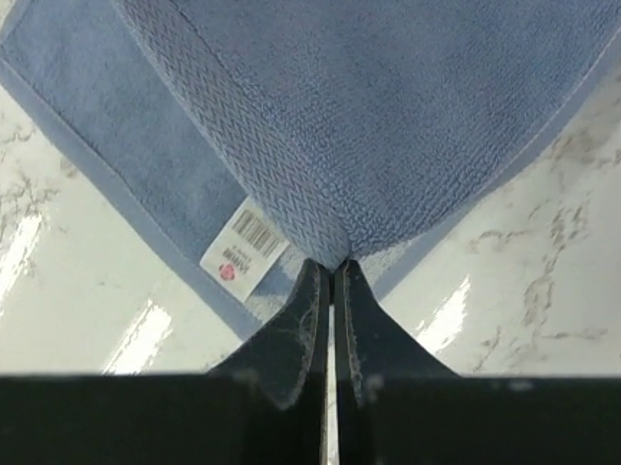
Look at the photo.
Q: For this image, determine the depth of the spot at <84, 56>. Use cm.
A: About 28.7 cm from the camera.
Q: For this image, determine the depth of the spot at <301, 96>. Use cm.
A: About 15.0 cm from the camera.
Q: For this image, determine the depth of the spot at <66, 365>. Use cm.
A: About 34.6 cm from the camera.
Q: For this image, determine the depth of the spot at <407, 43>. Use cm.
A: About 17.4 cm from the camera.
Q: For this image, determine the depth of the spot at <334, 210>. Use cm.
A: About 13.8 cm from the camera.
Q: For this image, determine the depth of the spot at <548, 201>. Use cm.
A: About 22.8 cm from the camera.
